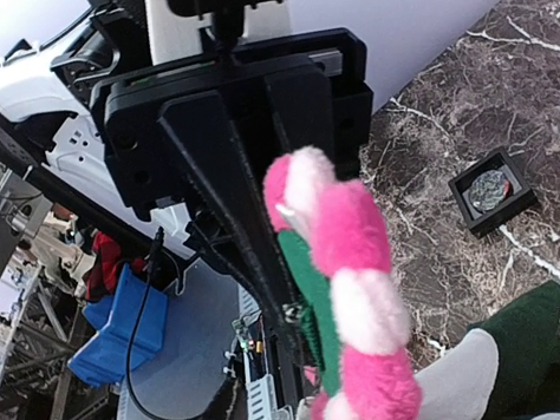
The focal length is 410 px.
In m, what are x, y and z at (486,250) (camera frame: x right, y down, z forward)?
(0.186, 0.039, 0.332)

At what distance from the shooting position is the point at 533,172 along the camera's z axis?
1.084ft

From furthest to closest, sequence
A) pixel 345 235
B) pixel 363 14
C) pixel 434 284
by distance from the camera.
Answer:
pixel 363 14, pixel 434 284, pixel 345 235

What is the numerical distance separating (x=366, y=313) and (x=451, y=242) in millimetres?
344

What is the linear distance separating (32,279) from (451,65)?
3651 millimetres

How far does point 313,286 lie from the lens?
8.6 centimetres

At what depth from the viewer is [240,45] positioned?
0.440ft

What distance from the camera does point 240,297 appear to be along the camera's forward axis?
1.916ft

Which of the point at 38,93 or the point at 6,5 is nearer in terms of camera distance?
the point at 38,93

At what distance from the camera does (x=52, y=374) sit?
292.6 cm

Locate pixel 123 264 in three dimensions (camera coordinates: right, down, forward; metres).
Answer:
(-0.296, 0.105, 0.724)

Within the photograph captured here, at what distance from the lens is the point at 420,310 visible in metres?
0.354

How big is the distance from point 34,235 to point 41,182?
26.6 centimetres

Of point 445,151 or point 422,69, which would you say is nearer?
point 445,151

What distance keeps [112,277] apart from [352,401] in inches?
28.26

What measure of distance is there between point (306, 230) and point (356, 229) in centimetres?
1.4

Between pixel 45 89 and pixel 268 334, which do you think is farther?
pixel 268 334

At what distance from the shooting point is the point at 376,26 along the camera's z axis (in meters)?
0.546

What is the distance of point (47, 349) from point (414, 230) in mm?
3556

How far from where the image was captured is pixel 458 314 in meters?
0.320

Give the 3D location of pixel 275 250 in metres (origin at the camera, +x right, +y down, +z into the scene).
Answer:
(-0.001, 0.010, 0.100)

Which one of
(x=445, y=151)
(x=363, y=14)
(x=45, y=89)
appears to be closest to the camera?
(x=45, y=89)

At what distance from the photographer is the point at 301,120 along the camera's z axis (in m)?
0.113
